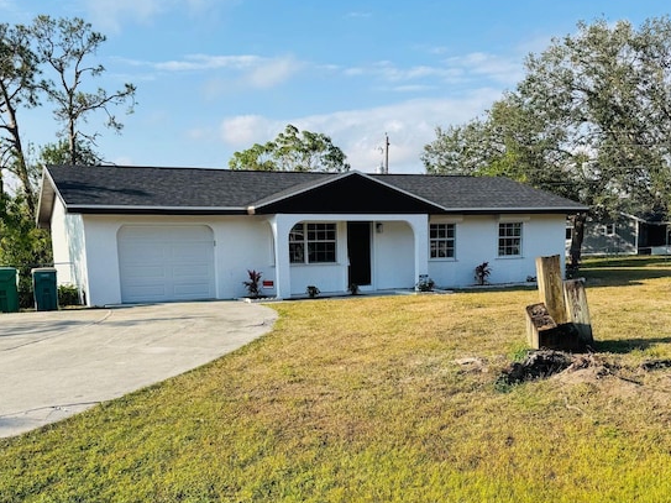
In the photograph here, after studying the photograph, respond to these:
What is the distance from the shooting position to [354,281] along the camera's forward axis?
15.9 m

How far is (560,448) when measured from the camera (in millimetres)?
3901

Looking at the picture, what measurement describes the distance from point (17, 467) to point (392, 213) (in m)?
12.4

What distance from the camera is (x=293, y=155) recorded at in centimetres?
3800

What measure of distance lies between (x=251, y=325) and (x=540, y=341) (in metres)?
5.44

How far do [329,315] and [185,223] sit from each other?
5.65m

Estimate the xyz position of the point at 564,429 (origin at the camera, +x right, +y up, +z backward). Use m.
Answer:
(1.85, -1.44, -4.21)

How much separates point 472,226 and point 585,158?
650 inches

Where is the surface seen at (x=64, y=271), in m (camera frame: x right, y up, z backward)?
(-8.44, -0.61, -16.02)

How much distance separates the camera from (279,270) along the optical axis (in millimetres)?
14149

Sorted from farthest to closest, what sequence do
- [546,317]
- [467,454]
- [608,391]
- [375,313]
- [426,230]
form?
[426,230], [375,313], [546,317], [608,391], [467,454]

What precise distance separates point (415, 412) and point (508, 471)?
1.21 meters

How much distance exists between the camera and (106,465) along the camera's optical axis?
3.79 m

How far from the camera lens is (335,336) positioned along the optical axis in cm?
846

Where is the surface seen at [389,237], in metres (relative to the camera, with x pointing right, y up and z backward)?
(1.72, 0.43, -16.26)

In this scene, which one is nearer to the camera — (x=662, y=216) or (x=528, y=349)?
(x=528, y=349)

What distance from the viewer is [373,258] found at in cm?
1613

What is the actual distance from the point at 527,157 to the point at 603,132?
4634mm

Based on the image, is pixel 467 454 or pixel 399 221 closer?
pixel 467 454

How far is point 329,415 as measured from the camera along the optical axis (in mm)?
4668

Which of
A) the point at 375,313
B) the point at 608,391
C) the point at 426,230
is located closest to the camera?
the point at 608,391

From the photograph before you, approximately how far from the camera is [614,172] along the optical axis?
1162 inches

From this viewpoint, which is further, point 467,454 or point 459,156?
point 459,156
